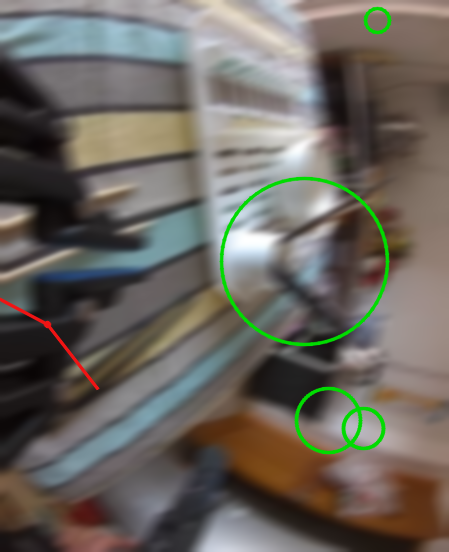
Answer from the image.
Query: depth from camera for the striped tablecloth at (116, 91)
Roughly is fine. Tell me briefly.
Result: Close to 7 inches.
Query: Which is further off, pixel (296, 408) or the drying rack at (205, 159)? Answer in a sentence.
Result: Pixel (296, 408) is further.
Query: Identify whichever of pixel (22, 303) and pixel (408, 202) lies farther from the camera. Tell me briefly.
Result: Pixel (408, 202), I'd say.
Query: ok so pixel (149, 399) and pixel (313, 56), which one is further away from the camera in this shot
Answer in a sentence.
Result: It would be pixel (313, 56).
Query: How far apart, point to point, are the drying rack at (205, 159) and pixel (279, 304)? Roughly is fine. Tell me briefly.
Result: Approximately 13 inches.
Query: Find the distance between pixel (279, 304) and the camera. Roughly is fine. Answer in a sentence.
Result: That's 20 inches.
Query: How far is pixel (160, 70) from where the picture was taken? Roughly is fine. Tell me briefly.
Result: Depth: 8 inches.
